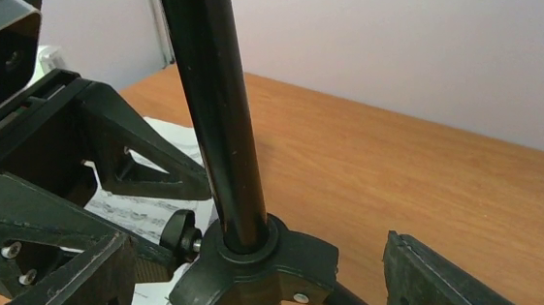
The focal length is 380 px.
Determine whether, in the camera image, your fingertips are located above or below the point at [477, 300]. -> above
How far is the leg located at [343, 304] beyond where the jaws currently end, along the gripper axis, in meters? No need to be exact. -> ~0.04 meters
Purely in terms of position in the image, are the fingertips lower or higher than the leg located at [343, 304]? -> higher
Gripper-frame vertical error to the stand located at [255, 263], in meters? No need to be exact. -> down by 0.04 meters
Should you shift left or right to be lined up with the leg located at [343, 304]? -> right
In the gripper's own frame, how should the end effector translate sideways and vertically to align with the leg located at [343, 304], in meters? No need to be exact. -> right by 0.04 meters; down by 0.06 meters
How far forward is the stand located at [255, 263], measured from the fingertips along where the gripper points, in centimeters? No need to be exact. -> ~4 centimeters
